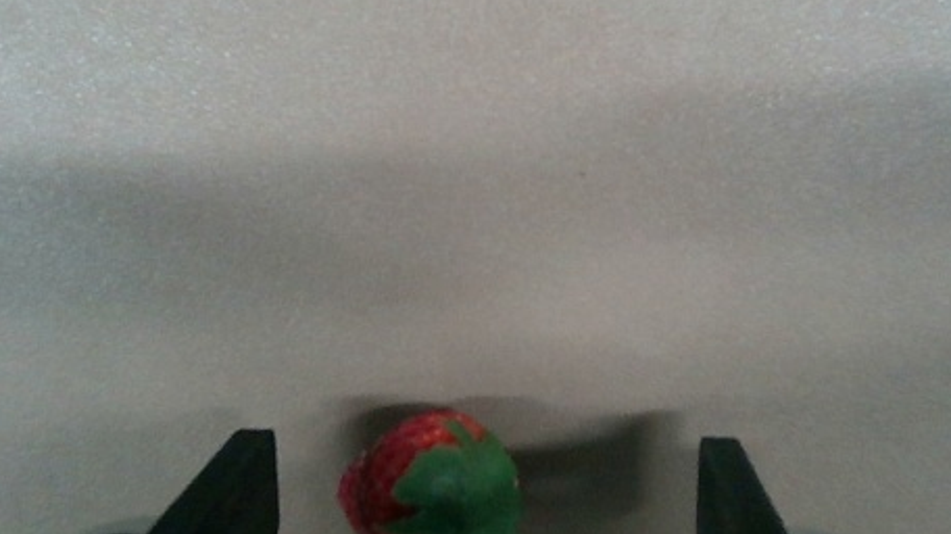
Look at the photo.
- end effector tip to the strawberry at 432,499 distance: 27 millimeters.
